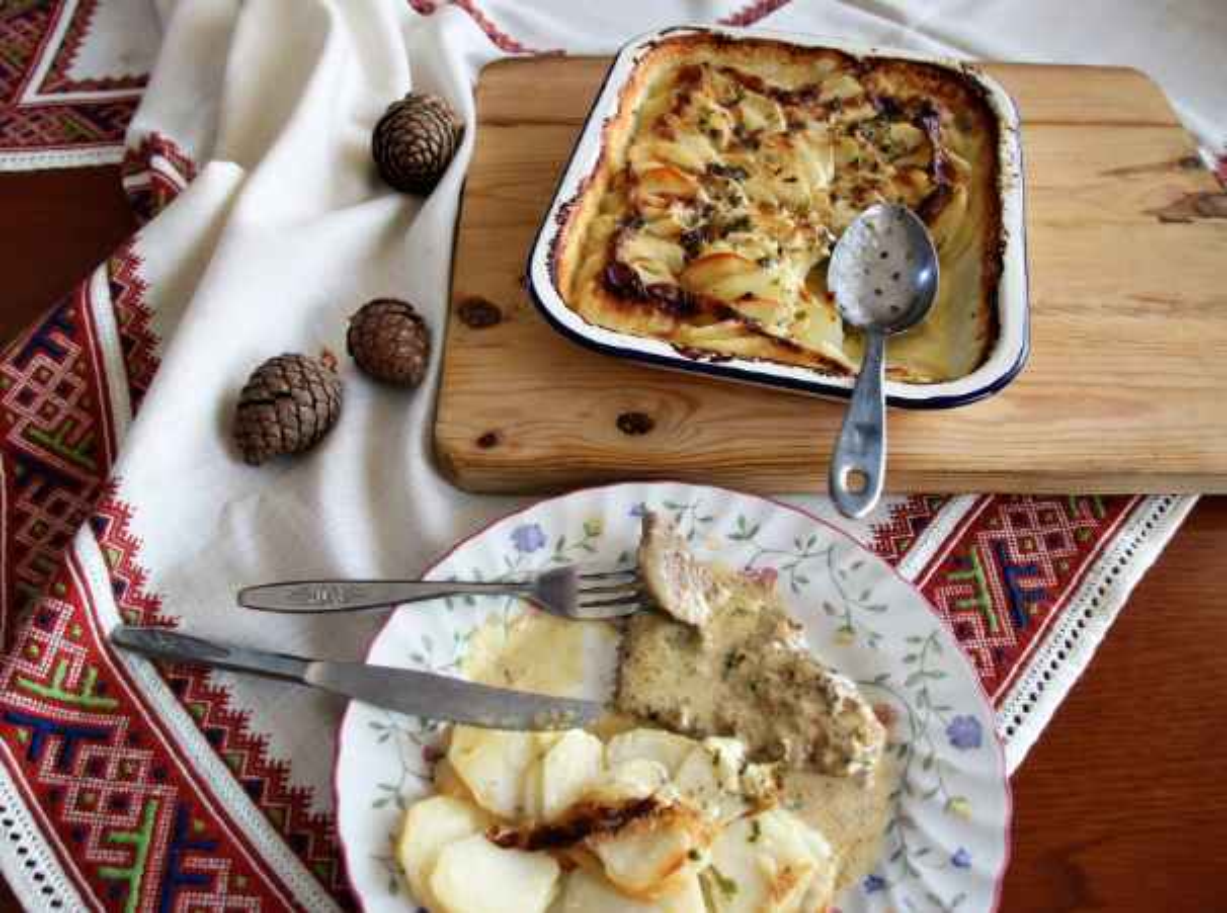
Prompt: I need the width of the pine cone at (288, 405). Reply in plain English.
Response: The breadth of the pine cone at (288, 405) is about 0.04 meters.

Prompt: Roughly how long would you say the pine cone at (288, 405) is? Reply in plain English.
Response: The real-world length of the pine cone at (288, 405) comes to approximately 0.06 meters.

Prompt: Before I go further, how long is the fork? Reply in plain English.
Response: From one end to the other, the fork is roughly 0.18 meters.

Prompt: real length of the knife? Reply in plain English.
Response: Physically, the knife is about 0.20 meters in length.

